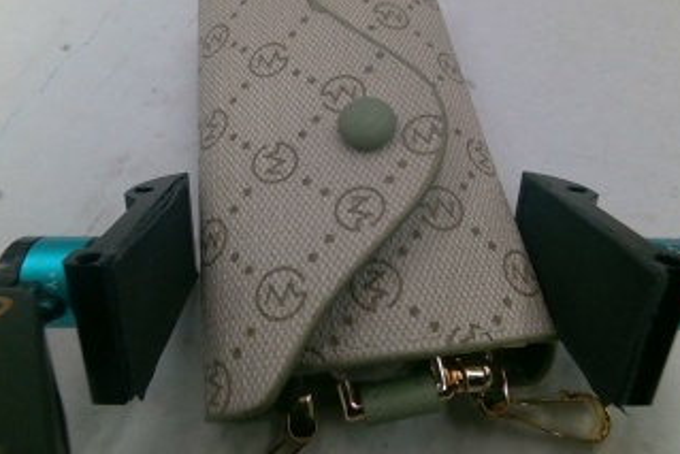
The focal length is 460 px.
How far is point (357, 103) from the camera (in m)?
0.082
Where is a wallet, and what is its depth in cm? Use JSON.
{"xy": [369, 278], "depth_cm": 7.5}
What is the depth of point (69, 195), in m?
0.113
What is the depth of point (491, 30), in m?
0.136
